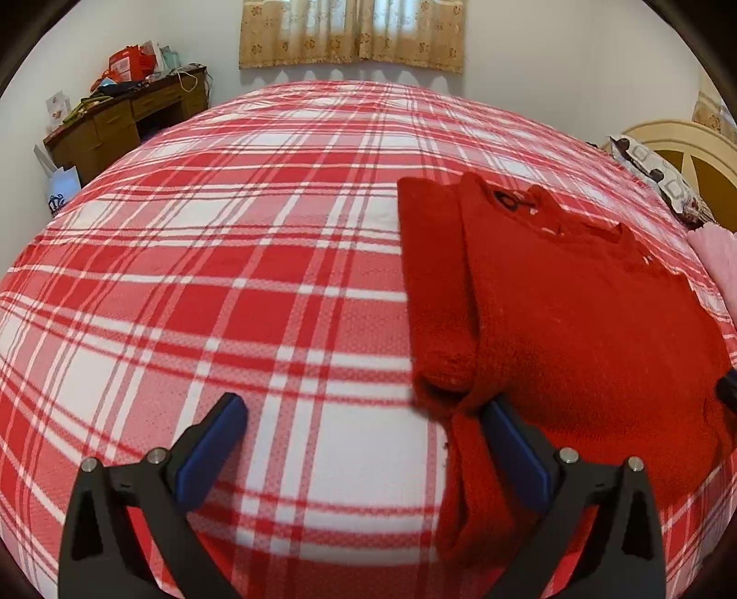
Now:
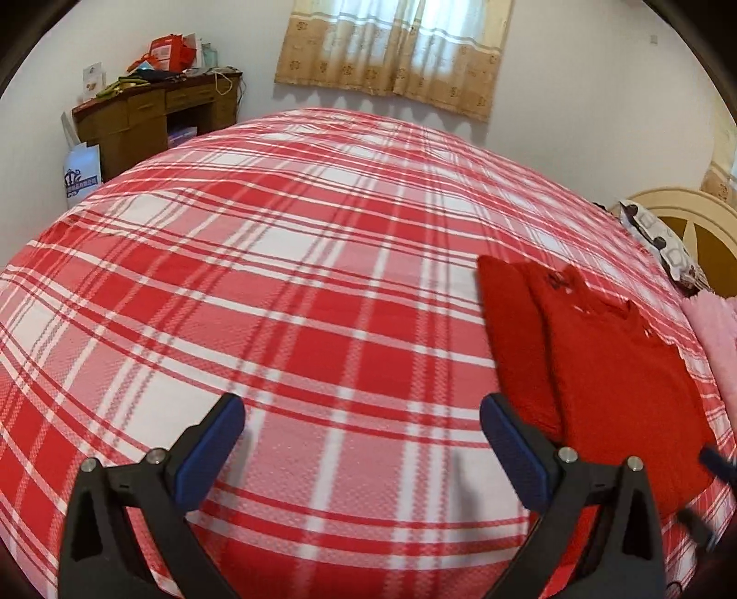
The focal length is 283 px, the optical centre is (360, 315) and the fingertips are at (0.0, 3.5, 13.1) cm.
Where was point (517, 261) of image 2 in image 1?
[456, 183]
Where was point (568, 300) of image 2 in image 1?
[530, 220]
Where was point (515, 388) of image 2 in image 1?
[427, 324]
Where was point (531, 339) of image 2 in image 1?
[454, 258]
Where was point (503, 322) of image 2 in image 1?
[418, 246]
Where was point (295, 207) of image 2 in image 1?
[217, 177]
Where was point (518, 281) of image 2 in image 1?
[446, 197]
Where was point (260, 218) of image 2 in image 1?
[182, 195]
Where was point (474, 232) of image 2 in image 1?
[411, 163]
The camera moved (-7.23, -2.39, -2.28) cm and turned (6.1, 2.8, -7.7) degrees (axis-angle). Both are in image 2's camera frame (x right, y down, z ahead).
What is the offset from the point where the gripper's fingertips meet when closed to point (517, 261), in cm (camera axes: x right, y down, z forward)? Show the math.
Match in image 1: (456, 183)
Lens distortion: too large to triangulate
Depth by eye ≈ 26.7 cm
Right of the camera ≈ 16.9 cm
Down from the camera ≈ -5.7 cm
From the fingertips = (right, down, depth) − fingertips = (16.9, -5.7, 26.7) − (0.0, 3.5, 13.1) = (16.9, -9.2, 13.6) cm
Between the fingers? no
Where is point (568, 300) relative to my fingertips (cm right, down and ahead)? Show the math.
Match in image 1: (530, 220)
Lens distortion: too large to triangulate
Depth by eye ≈ 24.1 cm
Right of the camera ≈ 22.2 cm
Down from the camera ≈ -1.6 cm
From the fingertips = (right, down, depth) − fingertips = (22.2, -1.6, 24.1) − (0.0, 3.5, 13.1) = (22.2, -5.1, 11.0) cm
Between the fingers? no
